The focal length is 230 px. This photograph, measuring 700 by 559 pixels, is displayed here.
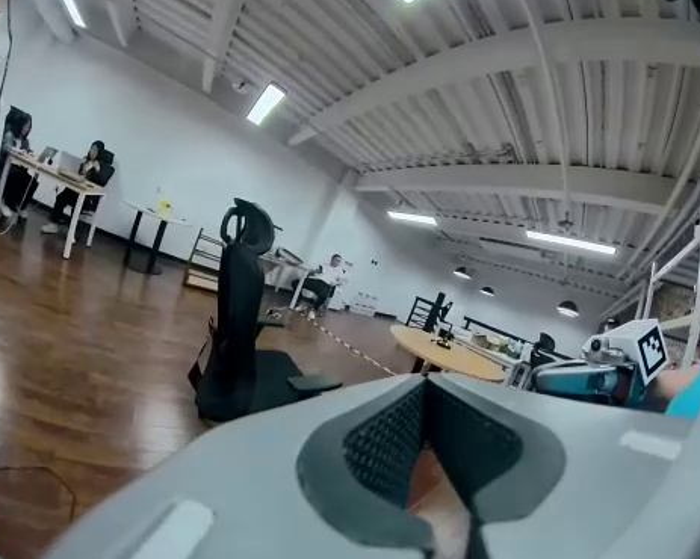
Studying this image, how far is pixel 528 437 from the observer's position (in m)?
0.042

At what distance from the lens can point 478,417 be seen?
6.0 centimetres

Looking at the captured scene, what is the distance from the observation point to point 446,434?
7.7 centimetres

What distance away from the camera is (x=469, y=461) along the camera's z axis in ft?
0.205

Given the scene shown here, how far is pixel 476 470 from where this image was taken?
58 mm

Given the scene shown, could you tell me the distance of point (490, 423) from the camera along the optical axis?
0.055 metres
